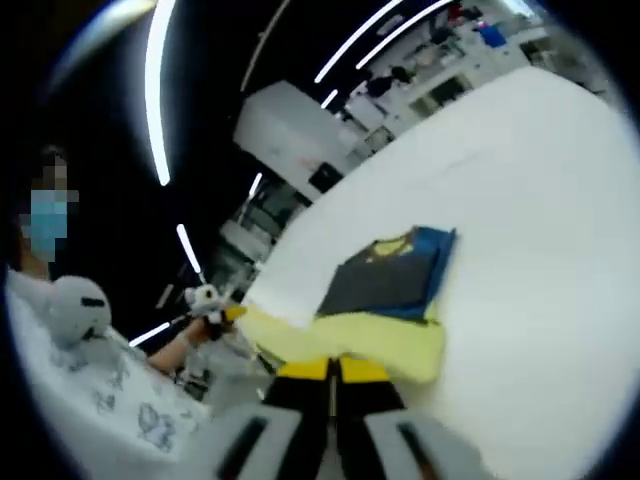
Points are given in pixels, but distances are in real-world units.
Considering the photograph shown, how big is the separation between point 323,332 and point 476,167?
49.5 cm

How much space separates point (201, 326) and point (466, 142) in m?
0.852

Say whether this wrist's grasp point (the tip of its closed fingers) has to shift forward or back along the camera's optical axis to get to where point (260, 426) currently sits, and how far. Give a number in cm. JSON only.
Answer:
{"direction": "back", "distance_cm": 7.7}

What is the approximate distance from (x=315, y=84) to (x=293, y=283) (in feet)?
17.923

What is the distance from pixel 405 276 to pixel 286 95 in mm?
3561

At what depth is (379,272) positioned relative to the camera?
402mm

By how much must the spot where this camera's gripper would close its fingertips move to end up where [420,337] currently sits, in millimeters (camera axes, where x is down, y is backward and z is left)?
(49, -116, -108)

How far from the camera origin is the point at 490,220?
0.842 feet

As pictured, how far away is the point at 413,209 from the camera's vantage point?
46.6cm

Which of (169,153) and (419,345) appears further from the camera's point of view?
(169,153)

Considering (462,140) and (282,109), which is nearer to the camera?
(462,140)

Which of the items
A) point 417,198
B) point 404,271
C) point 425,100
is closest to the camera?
point 404,271

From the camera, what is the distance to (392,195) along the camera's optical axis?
2.008 ft

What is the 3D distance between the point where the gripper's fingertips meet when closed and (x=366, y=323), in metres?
0.231

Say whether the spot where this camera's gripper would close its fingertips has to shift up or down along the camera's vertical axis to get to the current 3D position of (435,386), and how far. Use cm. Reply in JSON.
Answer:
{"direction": "down", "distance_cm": 9.4}

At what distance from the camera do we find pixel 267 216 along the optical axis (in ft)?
19.446

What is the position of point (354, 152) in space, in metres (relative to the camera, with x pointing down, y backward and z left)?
(-1.633, -2.935, -0.380)

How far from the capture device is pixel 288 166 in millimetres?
3110

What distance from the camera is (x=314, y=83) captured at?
3908mm

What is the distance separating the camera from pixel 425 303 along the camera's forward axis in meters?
0.271

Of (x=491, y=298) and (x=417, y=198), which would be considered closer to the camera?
(x=491, y=298)

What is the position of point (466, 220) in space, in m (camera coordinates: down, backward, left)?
(-0.065, -0.305, -0.237)

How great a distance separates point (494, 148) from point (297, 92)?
3.583 meters

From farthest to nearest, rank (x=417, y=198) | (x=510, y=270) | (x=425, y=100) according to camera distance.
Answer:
(x=425, y=100), (x=417, y=198), (x=510, y=270)

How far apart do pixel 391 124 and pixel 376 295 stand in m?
2.358

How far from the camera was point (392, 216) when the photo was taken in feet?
1.742

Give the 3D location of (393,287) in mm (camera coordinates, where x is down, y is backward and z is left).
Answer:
(50, -340, -107)
